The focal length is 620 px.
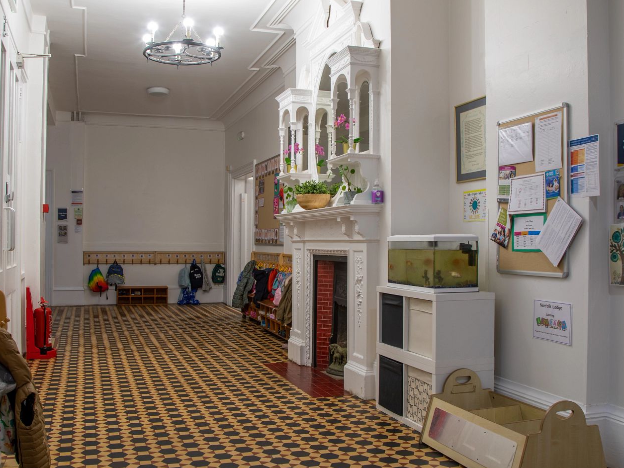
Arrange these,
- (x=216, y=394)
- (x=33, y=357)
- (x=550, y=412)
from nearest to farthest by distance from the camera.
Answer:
(x=550, y=412), (x=216, y=394), (x=33, y=357)

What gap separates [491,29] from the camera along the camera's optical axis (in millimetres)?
3939

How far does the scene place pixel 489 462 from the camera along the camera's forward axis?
3.10m

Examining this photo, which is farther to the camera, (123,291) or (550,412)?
(123,291)

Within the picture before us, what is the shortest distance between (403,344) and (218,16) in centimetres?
417

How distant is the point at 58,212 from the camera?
10.7 metres

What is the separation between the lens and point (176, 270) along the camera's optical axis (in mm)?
11300

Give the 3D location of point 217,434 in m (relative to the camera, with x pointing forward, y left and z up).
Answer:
(3.74, 0.58, -1.22)

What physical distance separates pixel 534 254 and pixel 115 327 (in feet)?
20.1

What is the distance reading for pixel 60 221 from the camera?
35.0 ft

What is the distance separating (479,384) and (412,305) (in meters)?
0.62

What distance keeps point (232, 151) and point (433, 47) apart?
6.69 m

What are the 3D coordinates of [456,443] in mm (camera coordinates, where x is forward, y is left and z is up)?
(3366, -771, -1123)

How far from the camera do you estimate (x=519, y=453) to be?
2.95 m

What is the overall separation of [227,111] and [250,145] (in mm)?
1297

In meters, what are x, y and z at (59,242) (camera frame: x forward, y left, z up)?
(10.69, 4.42, -0.16)

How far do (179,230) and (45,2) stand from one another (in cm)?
585

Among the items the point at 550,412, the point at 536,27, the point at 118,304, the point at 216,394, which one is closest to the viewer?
the point at 550,412

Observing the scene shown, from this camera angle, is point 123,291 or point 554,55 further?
point 123,291

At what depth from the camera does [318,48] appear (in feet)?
18.6

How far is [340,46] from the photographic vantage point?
5231 mm

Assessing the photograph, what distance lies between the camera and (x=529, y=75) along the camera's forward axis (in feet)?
11.9
